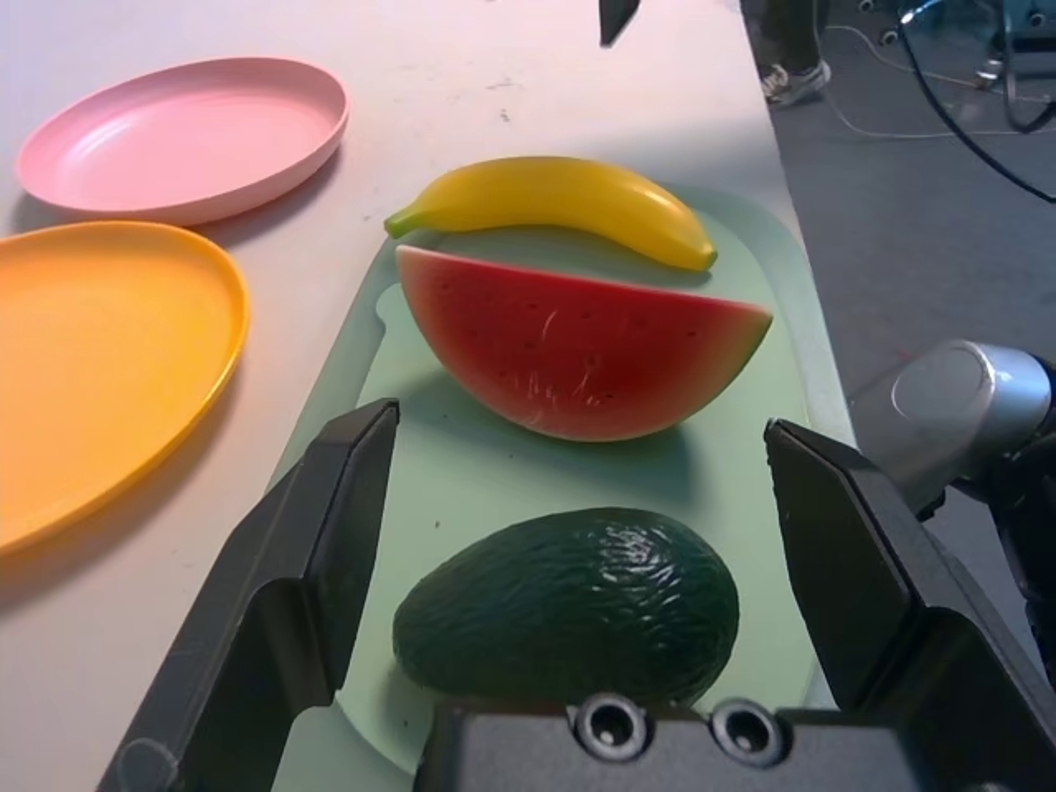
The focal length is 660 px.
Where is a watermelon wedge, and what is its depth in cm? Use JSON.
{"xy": [581, 342], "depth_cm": 21.9}
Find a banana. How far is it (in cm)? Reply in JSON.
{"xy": [553, 198], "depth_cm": 33.8}
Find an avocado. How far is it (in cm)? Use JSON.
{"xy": [570, 603], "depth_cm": 15.2}
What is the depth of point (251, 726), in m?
0.074
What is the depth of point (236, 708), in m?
0.071
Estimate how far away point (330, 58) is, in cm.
53.9
